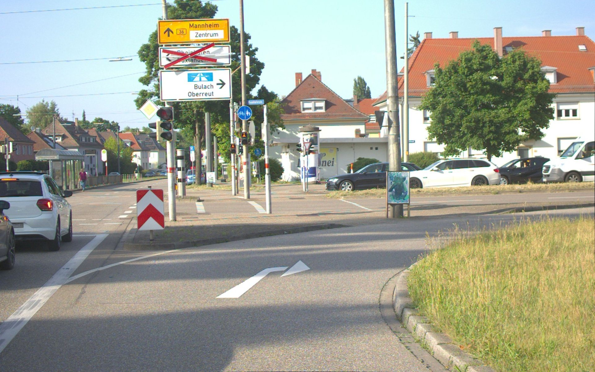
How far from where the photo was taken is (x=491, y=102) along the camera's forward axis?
70.2 m

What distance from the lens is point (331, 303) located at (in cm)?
1198

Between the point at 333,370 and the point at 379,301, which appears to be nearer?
the point at 333,370

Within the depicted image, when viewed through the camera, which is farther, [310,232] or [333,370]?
[310,232]

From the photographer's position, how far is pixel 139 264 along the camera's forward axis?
1694 cm

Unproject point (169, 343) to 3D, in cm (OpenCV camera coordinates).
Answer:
(-109, 138, 917)

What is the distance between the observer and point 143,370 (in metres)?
8.08

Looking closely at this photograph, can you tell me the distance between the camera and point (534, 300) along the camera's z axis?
1031cm

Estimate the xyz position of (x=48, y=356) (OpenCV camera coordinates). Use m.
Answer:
(-2.03, 1.43, 8.75)

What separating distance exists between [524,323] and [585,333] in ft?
2.75

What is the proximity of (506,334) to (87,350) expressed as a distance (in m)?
3.48

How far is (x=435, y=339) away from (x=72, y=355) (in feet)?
9.88

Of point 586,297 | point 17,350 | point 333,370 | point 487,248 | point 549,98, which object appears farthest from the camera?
point 549,98

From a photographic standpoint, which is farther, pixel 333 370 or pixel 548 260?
pixel 548 260

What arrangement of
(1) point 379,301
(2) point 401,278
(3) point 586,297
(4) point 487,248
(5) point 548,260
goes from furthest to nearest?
(4) point 487,248 > (2) point 401,278 > (5) point 548,260 > (1) point 379,301 > (3) point 586,297

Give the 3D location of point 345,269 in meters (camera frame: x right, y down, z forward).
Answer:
(0.75, 1.29, 15.85)

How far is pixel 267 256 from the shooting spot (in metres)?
17.9

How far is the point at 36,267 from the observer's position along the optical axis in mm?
16572

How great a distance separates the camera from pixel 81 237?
22114 mm

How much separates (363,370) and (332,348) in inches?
38.7

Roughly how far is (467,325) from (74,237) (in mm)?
14485

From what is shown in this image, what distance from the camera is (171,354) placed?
8.70 meters

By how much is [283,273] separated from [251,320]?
4.45m
